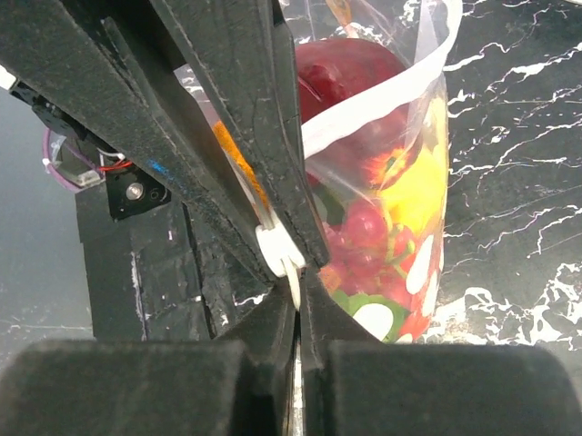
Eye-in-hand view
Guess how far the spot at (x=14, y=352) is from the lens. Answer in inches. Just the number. 16.2
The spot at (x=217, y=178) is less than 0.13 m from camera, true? yes
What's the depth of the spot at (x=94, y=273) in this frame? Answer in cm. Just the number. 42.0
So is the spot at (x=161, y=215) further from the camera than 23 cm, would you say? yes
